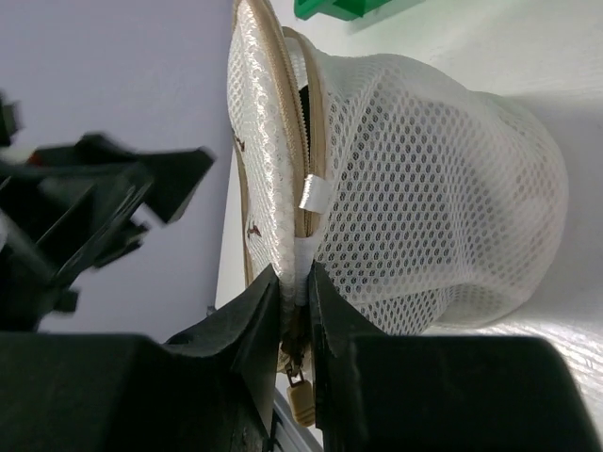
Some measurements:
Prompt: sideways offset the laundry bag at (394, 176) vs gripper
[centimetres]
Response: Right 3.8 cm.

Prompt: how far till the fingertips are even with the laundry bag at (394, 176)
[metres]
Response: 0.026 m.

